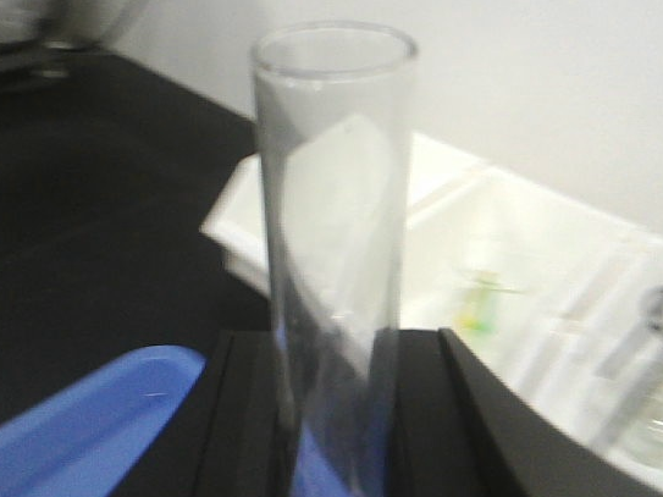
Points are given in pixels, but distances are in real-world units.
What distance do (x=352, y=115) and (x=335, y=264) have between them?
0.022 meters

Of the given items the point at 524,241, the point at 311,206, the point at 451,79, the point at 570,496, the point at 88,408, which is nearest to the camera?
the point at 570,496

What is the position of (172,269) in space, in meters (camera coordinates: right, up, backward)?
(-0.157, -0.021, -0.602)

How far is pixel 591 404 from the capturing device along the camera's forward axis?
44.2 centimetres

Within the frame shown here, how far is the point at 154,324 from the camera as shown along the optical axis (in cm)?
53.9

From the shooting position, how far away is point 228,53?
34.34 inches

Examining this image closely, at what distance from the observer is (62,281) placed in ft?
1.872

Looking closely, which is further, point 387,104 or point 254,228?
point 254,228

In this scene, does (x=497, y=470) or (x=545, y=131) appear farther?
(x=545, y=131)

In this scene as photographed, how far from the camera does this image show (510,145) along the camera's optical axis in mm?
638

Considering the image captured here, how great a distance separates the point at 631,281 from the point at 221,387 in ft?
1.668

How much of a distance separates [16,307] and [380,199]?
53.5cm

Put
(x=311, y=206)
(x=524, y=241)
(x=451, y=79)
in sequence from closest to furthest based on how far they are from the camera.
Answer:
(x=311, y=206) → (x=524, y=241) → (x=451, y=79)

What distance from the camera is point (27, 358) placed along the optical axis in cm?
49.4

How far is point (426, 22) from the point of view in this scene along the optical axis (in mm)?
648

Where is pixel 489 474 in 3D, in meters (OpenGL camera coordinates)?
(0.020, -0.028, -0.078)

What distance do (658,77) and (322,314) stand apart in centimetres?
55.0

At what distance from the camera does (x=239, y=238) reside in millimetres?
546

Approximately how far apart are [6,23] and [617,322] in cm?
90.7

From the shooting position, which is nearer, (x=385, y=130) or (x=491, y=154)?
(x=385, y=130)

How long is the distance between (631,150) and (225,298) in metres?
0.408

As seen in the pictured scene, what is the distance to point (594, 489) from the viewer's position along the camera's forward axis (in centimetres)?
6.8

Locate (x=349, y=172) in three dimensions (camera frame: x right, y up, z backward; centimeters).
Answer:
(0.3, 1.1, -8.7)
